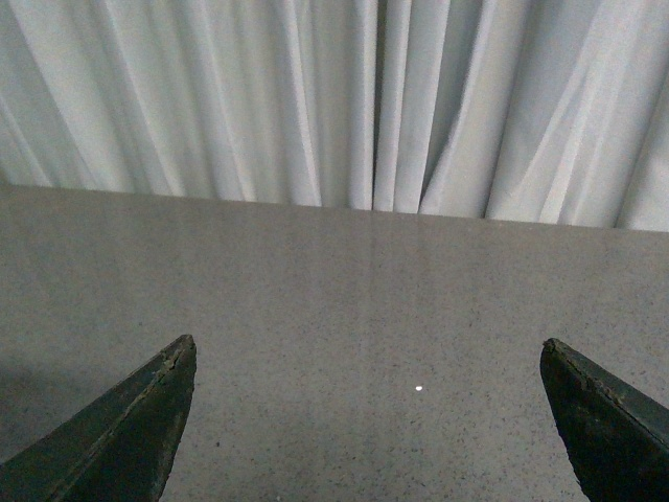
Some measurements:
Question: What depth does the camera see the spot at pixel (65, 20) at?
A) 1.897 meters
B) 1.091 meters
C) 0.627 meters
D) 3.300 meters
Answer: C

Question: how far away is the spot at pixel (294, 200) from the camera in this shot
A) 0.723 meters
B) 1.492 meters
Answer: A

Question: From the camera, how far is the spot at pixel (42, 95)?
A) 0.693 meters
B) 1.488 meters
Answer: A

Question: How far back from the lens is the spot at pixel (476, 473)?
A) 0.143 meters
B) 0.306 meters
C) 0.067 meters
Answer: B

Question: Compare the spot at pixel (24, 318) with the spot at pixel (320, 369): which one is closer to the camera?
A) the spot at pixel (24, 318)
B) the spot at pixel (320, 369)
Answer: B

Question: Quick one: depth of the spot at pixel (345, 54)?
A) 0.577 meters
B) 1.960 meters
C) 3.610 meters
D) 1.064 meters
Answer: A

Question: How much is the distance from the spot at pixel (24, 318) to the spot at pixel (320, 369)?
A) 0.966 meters
B) 1.607 meters
C) 0.581 meters
D) 0.349 meters
Answer: D

Question: Give me the direct distance from the spot at pixel (65, 20) to the spot at pixel (476, 473).
A) 0.417 meters
B) 0.798 meters
Answer: B

